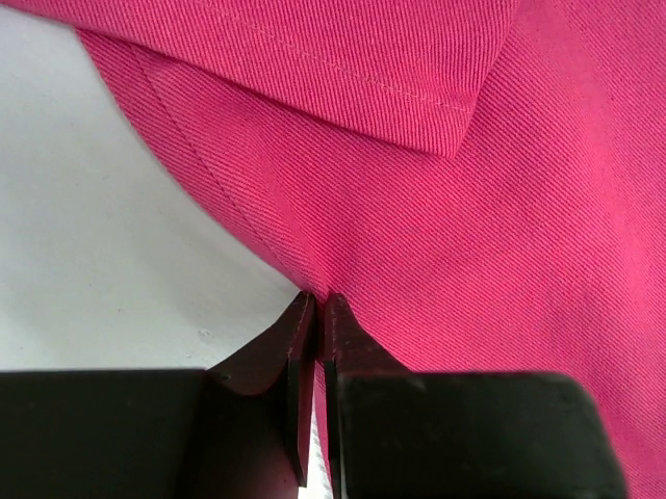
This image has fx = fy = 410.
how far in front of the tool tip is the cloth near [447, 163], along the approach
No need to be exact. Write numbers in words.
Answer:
four centimetres
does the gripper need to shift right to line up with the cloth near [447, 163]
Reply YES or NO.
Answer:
YES
